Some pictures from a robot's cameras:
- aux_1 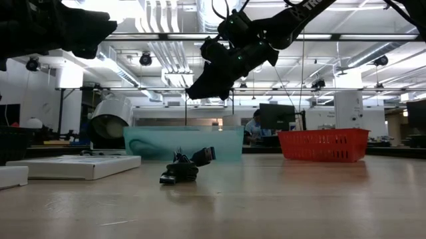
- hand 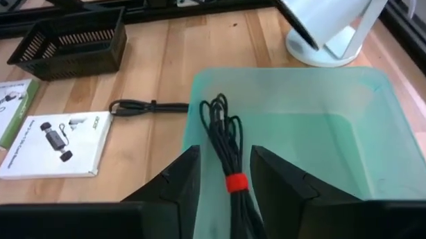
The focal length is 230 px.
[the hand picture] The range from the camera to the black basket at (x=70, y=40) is 40 centimetres.
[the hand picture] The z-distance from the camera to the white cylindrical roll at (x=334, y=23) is 25 centimetres.
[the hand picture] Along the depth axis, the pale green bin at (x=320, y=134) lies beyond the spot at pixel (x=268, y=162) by 17 centimetres.
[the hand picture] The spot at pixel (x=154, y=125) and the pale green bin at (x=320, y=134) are 20 centimetres apart.
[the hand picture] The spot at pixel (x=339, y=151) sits 24 centimetres from the camera.
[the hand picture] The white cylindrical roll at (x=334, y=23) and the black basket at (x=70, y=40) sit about 42 centimetres from each other.
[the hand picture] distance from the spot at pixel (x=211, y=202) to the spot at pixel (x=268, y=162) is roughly 16 centimetres
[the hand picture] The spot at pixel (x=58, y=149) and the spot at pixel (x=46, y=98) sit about 12 centimetres from each other.
